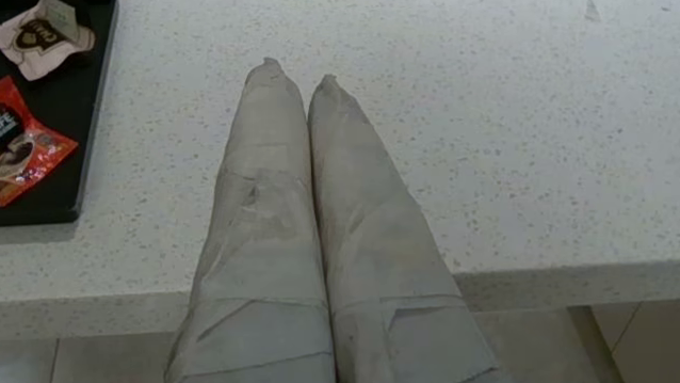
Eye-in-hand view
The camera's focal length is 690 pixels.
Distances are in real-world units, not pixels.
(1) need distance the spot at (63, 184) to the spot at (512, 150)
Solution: The spot at (63, 184) and the spot at (512, 150) are 26 cm apart.
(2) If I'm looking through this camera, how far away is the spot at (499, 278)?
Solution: Measured from the camera, the spot at (499, 278) is 37 cm away.
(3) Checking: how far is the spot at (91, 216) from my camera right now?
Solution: In camera coordinates, the spot at (91, 216) has a depth of 37 cm.
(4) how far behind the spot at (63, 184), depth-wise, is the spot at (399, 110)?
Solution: Relative to the spot at (63, 184), the spot at (399, 110) is further back by 6 cm.
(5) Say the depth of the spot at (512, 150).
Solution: The spot at (512, 150) sits 42 cm from the camera.
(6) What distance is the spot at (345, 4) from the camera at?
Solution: The z-distance from the camera to the spot at (345, 4) is 51 cm.
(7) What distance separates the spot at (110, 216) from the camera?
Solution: The picture puts the spot at (110, 216) at a depth of 37 cm.
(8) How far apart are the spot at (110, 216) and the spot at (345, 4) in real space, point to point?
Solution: The 3D distance between the spot at (110, 216) and the spot at (345, 4) comes to 25 cm.
